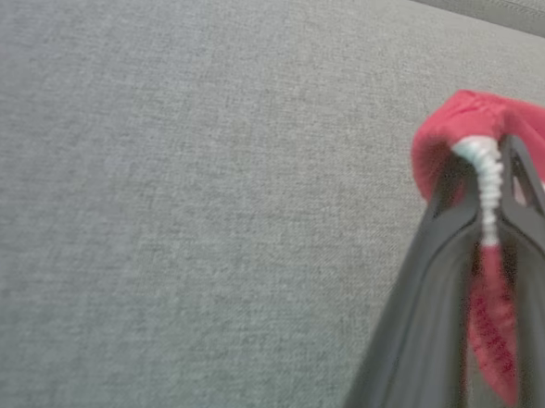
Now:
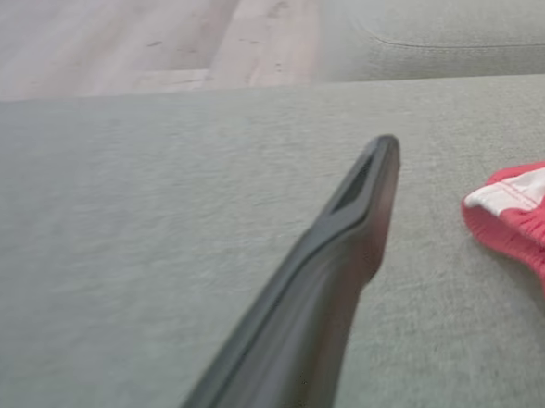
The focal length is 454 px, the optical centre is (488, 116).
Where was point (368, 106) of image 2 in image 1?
[373, 11]
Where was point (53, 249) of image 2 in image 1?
[108, 49]
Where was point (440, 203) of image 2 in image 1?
[431, 103]
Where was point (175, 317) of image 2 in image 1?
[226, 128]
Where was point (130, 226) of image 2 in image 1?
[176, 49]
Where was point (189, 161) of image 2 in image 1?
[220, 10]
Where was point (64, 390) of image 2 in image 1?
[139, 157]
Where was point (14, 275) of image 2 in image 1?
[75, 61]
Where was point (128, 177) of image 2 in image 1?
[166, 7]
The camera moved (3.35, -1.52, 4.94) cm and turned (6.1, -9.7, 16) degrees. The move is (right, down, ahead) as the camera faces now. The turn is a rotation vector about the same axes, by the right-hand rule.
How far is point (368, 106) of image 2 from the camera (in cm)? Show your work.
Match in image 1: (373, 11)
Lens distortion: small
Corrected for the turn = (373, 11) rotated by (-6.1, 9.7, -16) degrees = (436, 86)
Shift in x = 436 − 368 = 68 px
Pixels from centre = 436 − 488 = -52 px
Depth = (focal length × move right − pixels from centre × move ahead) / shift = (454 × 3.35 − (-52) × 4.94) / 68 = (1520.9 − (-256.88)) / 68 = 1777.78 / 68 = 26.1 cm
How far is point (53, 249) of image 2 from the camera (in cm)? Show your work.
Match in image 1: (108, 49)
Lens distortion: too large to triangulate
Depth by eye ≈ 15.5 cm
